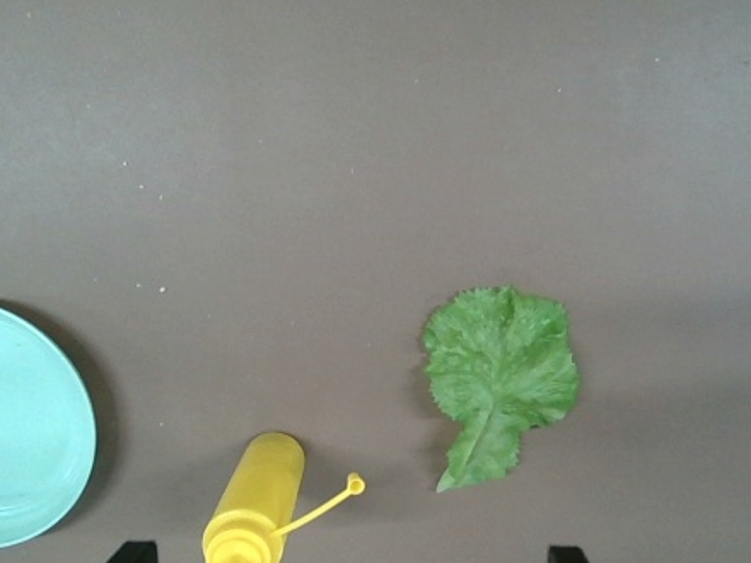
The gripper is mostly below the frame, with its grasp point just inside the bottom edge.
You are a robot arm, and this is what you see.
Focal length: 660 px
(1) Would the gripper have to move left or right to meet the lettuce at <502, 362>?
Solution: right
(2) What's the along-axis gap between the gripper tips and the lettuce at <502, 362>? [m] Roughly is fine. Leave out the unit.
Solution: 0.34
